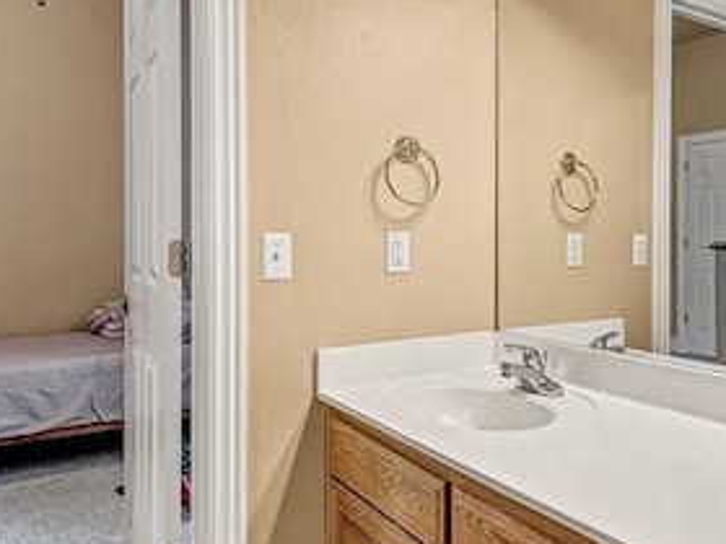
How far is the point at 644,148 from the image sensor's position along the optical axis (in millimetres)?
1662

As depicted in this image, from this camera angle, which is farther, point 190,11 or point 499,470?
point 190,11

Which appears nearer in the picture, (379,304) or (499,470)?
(499,470)

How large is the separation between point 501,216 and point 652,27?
2.17 feet

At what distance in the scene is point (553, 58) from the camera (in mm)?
1910

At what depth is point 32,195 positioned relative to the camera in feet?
15.8

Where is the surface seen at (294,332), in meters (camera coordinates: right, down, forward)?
(-0.15, 0.14, 1.81)

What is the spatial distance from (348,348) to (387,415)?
349 millimetres

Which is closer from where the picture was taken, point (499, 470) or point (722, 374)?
point (499, 470)

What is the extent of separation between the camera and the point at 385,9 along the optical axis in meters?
1.86

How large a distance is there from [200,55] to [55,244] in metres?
3.54

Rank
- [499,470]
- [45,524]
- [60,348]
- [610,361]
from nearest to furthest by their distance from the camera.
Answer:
[499,470] → [610,361] → [45,524] → [60,348]

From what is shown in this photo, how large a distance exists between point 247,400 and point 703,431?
1021mm

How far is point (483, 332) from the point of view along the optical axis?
6.68 ft

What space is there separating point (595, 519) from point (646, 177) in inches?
39.3

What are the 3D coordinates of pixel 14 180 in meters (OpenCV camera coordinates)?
(-2.04, -0.58, 4.76)

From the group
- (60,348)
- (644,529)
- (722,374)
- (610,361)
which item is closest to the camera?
(644,529)

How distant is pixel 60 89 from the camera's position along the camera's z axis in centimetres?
483

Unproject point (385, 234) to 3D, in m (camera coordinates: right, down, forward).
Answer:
(0.07, -0.10, 1.89)

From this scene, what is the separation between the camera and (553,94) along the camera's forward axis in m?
1.91

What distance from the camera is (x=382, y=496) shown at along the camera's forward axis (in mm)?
1527

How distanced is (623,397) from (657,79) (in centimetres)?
77

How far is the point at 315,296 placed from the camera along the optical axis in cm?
182
